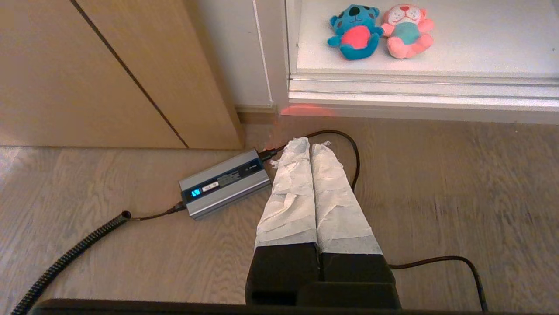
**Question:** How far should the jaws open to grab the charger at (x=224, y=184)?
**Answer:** Around 109 mm

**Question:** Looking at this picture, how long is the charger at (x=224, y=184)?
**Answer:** Around 228 mm

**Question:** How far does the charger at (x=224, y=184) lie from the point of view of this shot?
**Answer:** Around 749 mm

